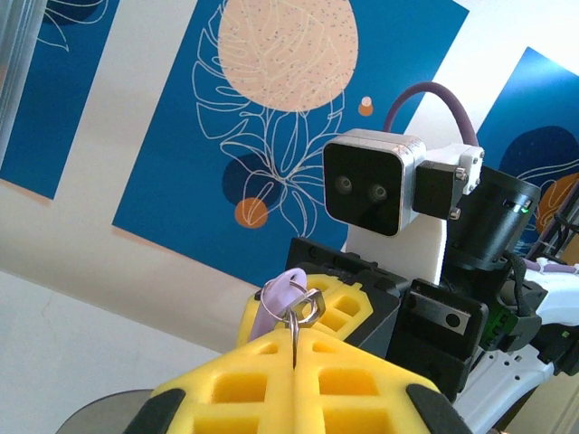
Taking depth into account, what's the distance between the point at (x=282, y=229) and the point at (x=147, y=231), in millimeters? Answer: About 255mm
Depth-wise, which is further back, the point at (x=282, y=229) or the point at (x=324, y=379)? Answer: The point at (x=282, y=229)
distance from camera to the point at (x=147, y=231), in millimeters? Answer: About 671mm
What's farther from the viewpoint: the point at (x=163, y=366) or the point at (x=302, y=367)? Answer: The point at (x=163, y=366)
Estimate how far the point at (x=103, y=61) lies from the point at (x=324, y=379) in the physical scene. [millimeters] Answer: About 678mm
Report the depth value at the point at (x=103, y=61). [millimeters] Answer: About 592mm
What's the depth of the point at (x=526, y=40) in this frame, in millimeters? Answer: About 617mm
